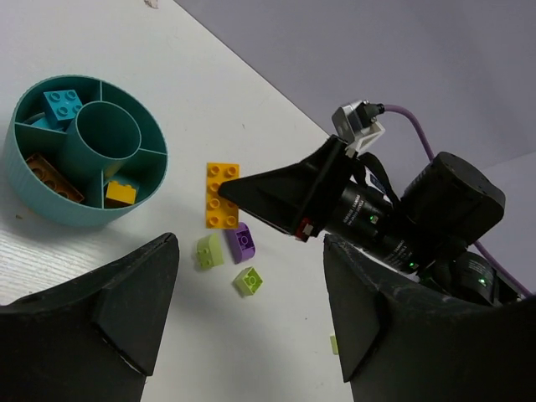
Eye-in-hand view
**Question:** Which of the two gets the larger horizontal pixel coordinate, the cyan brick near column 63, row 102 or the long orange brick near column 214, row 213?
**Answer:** the long orange brick

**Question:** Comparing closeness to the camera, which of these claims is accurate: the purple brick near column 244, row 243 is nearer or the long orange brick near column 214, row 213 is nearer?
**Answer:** the long orange brick is nearer

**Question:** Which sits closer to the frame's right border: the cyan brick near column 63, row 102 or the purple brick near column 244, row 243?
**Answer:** the purple brick

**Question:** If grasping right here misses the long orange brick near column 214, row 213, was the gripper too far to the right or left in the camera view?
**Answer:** right

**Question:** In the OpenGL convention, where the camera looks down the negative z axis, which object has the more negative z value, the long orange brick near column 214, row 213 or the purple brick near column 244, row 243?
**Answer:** the purple brick

